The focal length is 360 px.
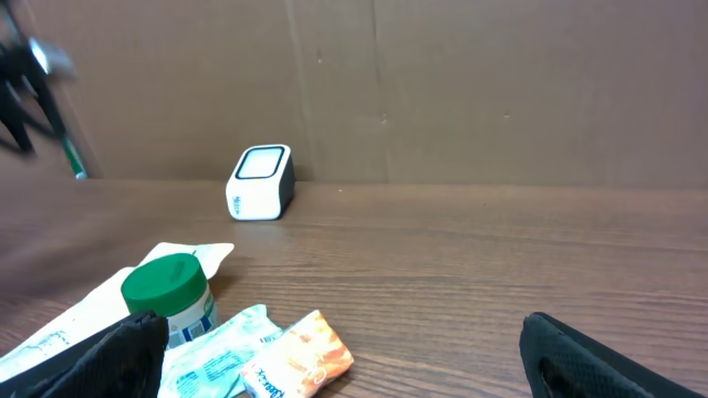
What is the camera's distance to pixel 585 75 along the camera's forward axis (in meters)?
0.489

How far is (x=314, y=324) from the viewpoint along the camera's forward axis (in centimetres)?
29.6

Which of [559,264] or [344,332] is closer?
[344,332]

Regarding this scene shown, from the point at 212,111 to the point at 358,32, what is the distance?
34.5cm

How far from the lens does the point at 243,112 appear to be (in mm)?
701

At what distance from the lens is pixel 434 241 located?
464mm

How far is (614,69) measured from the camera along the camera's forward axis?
47.5cm

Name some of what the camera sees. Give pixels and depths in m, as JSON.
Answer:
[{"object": "scanner", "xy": [259, 182], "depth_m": 0.560}, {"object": "cardboard wall", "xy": [443, 79], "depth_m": 0.552}, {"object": "orange packet", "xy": [298, 356], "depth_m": 0.274}]

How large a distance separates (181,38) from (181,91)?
4.11 inches

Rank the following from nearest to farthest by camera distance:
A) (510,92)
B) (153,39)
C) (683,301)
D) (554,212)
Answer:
(683,301) → (554,212) → (510,92) → (153,39)

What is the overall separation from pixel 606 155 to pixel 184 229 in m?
0.661

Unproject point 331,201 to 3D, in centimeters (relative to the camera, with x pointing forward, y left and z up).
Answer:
(61.1, 3.3, -0.7)

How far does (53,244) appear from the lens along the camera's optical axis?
0.586m

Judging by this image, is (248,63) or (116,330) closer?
(116,330)

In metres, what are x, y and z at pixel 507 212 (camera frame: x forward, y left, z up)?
(0.509, -0.222, -0.022)

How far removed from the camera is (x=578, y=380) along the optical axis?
0.075 metres

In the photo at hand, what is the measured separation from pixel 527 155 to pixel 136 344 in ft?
1.927

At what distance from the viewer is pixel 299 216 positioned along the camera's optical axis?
1.892ft
